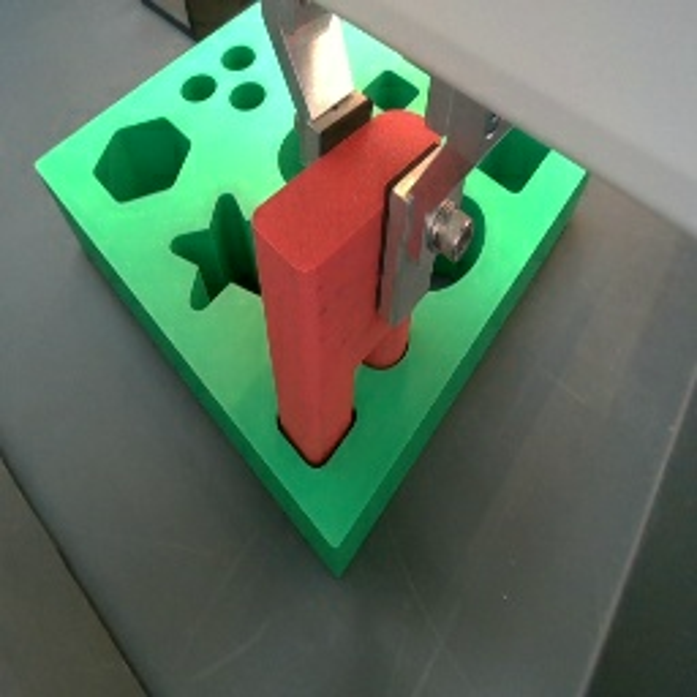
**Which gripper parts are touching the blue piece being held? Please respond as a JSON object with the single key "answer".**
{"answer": "The held piece is red, not blue; the two metal fingers are touching it."}

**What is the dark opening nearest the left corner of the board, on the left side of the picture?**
It is a hexagonal hole.

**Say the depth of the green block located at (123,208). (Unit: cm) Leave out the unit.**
22.2

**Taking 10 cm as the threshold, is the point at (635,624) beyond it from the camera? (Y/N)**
Y.

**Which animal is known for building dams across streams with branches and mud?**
The beaver is known for building such dams.

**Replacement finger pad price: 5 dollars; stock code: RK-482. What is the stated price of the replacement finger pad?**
The replacement finger pad is priced at 5 dollars.

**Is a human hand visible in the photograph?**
No, none is visible.

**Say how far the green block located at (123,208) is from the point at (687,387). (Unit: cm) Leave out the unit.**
31.5

